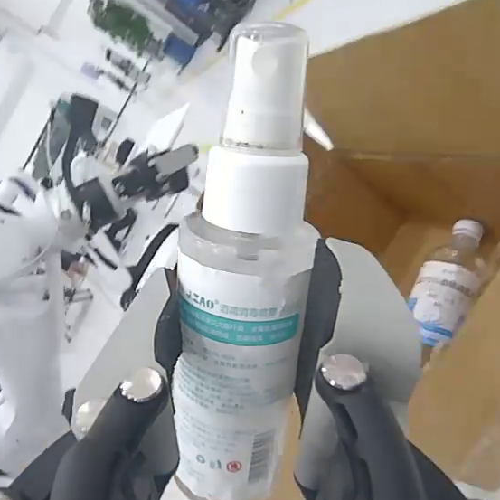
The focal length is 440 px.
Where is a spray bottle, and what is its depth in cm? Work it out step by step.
Location: (250, 247)
Endpoints: (179, 254), (309, 275)
Size in pixels = √((309 - 179)² + (275 - 254)²) = 132 px
Real size ≈ 3.4 cm
Distance = focal length · real size / size in pixels = 440 · 3.4 / 132 = 11.3 cm
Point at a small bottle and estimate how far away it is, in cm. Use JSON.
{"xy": [447, 287], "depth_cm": 41.8}
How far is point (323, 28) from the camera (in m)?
3.001
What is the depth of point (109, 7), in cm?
585.6
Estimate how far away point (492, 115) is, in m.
0.292
